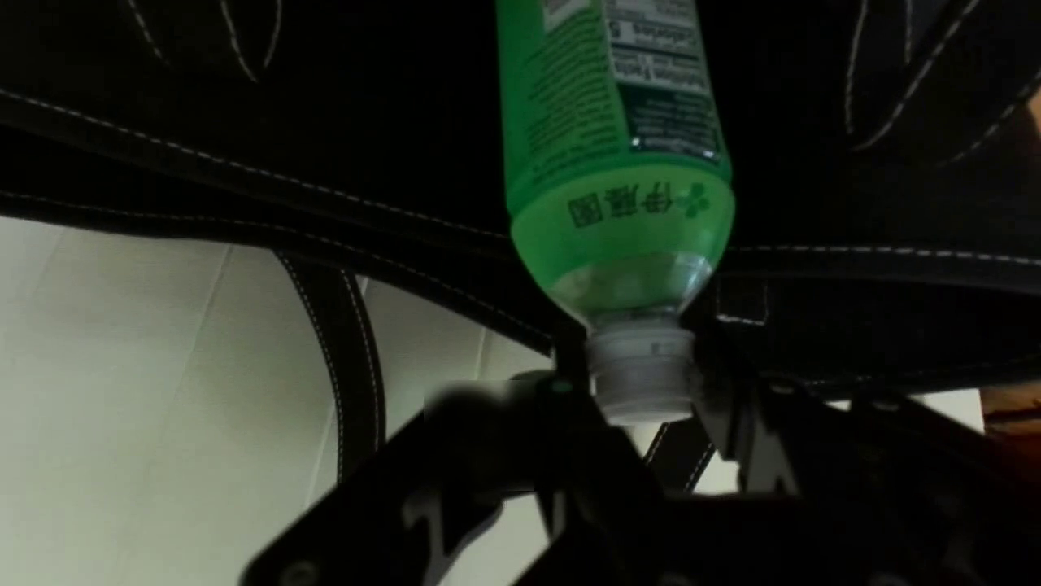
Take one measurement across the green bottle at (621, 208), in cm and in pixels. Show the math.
Real size ≈ 5.9 cm
Endpoints: (509, 215), (735, 201)
Size in the image = √((735 − 509)² + (215 − 201)²) = 226 px
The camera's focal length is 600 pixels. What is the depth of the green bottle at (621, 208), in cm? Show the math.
Distance = focal length × real size ÷ size in the image = 600 × 5.9 ÷ 226 = 15.7 cm
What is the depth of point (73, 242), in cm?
31.6
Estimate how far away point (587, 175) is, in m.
0.14
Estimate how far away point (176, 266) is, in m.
0.33
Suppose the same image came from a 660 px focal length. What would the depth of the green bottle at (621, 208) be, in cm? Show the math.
Distance = focal length × real size ÷ size in the image = 660 × 5.9 ÷ 226 = 17.2 cm
